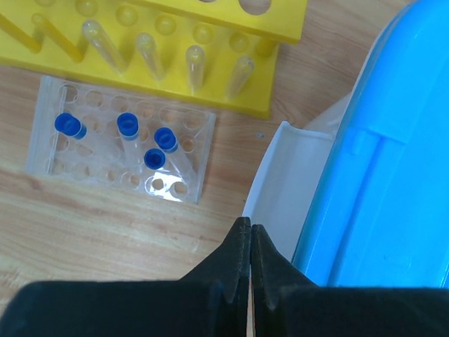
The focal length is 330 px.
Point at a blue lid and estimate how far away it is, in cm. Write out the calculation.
Pixel: (126, 121)
Edges: (127, 113), (127, 136)
Size in the image = 136 - 113 = 23 px
Actual size ~ 1.5 cm
Distance = focal length * actual size / size in the image = 330 * 1.5 / 23 = 21.5 cm
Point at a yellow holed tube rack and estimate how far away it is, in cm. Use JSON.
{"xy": [37, 18], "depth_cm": 21.2}
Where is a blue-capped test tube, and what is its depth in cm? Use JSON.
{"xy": [164, 137], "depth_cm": 22.3}
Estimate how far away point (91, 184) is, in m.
0.288
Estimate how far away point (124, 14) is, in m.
0.276
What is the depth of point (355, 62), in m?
0.324
